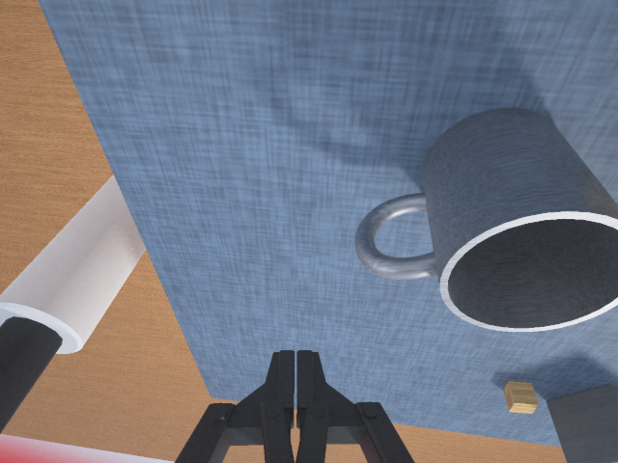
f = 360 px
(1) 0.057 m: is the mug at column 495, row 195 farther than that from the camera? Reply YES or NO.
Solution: YES
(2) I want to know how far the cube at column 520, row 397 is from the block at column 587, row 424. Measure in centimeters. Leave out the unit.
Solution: 5.7
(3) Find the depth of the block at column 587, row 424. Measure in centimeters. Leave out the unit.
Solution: 31.6
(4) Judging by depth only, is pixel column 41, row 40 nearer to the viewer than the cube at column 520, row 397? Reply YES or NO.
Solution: NO
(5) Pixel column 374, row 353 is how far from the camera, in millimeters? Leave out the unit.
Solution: 337
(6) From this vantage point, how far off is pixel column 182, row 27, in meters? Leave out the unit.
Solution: 0.164
